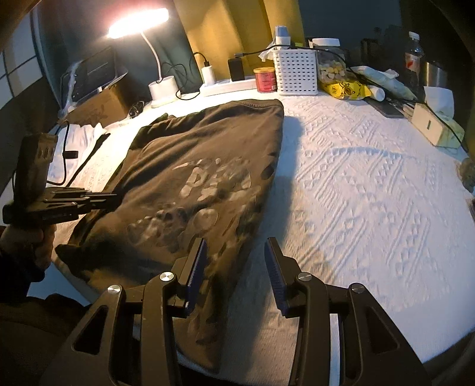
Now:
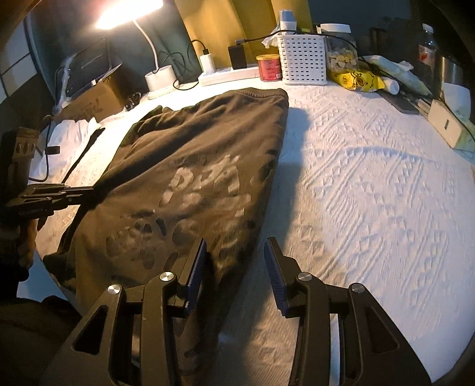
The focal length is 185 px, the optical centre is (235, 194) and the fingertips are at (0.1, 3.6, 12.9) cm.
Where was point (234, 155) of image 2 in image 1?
[244, 158]
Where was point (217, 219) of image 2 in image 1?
[233, 206]
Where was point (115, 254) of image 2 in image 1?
[137, 240]
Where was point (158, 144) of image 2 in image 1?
[170, 147]
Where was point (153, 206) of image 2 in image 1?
[173, 199]
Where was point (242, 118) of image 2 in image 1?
[245, 126]
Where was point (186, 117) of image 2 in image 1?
[192, 122]
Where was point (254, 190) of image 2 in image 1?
[263, 183]
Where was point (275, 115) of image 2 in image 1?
[275, 123]
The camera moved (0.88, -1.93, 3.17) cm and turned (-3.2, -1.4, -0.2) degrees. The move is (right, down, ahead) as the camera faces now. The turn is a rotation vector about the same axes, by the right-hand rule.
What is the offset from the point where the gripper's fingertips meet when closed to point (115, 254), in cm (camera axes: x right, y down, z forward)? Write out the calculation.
Same point in image 1: (137, 240)
Lens distortion: too large to triangulate
Depth ≈ 13.7 cm
Right of the camera ≈ -11.1 cm
Down from the camera ≈ 5.6 cm
Offset = (right, down, depth) − fingertips = (-11.1, 5.6, 13.7) − (0.1, 3.6, 12.9) = (-11.2, 2.0, 0.8) cm
Would closing now pinch that exact spot? no
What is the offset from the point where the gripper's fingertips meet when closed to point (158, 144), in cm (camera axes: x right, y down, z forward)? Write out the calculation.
Same point in image 1: (170, 147)
Lens distortion: too large to triangulate
Depth ≈ 21.2 cm
Right of the camera ≈ -9.6 cm
Down from the camera ≈ -6.2 cm
Offset = (right, down, depth) − fingertips = (-9.6, -6.2, 21.2) − (0.1, 3.6, 12.9) = (-9.7, -9.8, 8.3) cm
Would closing now pinch that exact spot? no
